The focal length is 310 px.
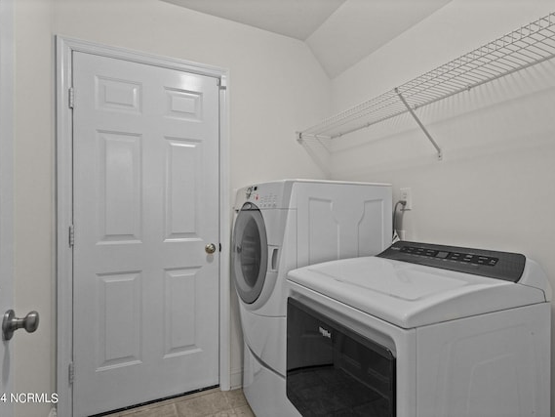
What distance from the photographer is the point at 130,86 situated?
1.97 meters

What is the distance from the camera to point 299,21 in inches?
89.7

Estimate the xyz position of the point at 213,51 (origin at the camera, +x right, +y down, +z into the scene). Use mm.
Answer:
(-447, -1095, 2196)

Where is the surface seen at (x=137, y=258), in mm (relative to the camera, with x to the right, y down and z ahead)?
(-875, 311, 1974)

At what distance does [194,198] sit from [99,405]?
53.3 inches

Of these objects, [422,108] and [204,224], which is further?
[204,224]

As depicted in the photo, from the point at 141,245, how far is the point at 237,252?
0.60 metres

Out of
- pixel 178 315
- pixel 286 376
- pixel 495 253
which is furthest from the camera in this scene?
pixel 178 315

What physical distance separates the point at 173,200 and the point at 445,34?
183 cm

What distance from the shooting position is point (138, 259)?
1.98 meters

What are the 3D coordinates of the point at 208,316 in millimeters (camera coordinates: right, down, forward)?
(-472, 741, 2155)

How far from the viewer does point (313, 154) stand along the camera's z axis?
101 inches

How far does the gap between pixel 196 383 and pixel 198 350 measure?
0.71ft

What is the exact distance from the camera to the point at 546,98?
1.21 m

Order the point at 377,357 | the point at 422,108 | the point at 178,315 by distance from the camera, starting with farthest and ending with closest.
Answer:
1. the point at 178,315
2. the point at 422,108
3. the point at 377,357

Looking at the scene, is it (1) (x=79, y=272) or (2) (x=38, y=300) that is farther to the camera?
(1) (x=79, y=272)

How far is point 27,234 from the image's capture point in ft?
4.41

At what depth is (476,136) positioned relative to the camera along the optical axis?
57.4 inches

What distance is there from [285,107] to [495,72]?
4.66ft

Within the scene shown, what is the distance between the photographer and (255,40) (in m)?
2.34

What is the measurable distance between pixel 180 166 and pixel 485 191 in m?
1.74

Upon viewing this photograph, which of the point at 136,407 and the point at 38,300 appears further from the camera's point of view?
the point at 136,407

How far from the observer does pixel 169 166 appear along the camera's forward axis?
2.06 metres
